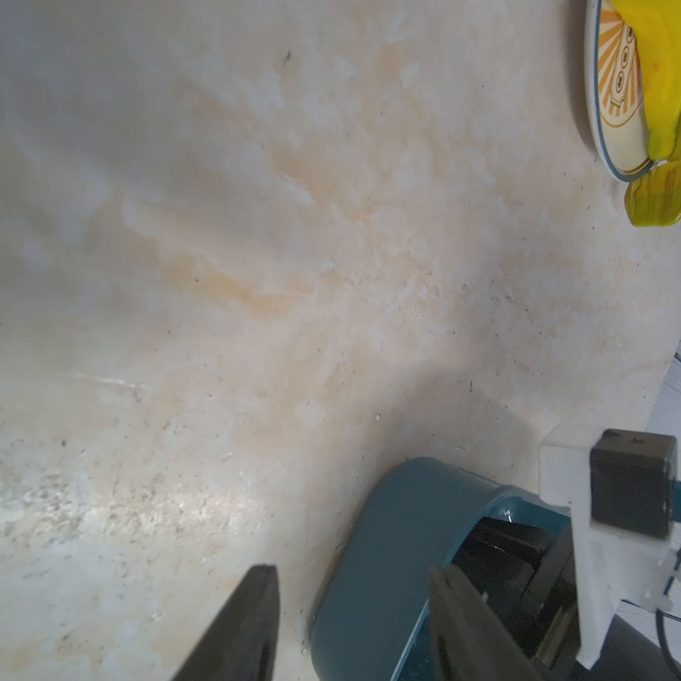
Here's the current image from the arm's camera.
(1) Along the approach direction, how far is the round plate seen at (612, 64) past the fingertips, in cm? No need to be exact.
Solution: 25 cm.
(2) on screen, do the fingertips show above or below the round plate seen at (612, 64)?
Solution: In the image, the fingertips are below the round plate seen at (612, 64).
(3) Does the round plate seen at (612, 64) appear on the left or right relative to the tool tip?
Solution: Hmm, right.
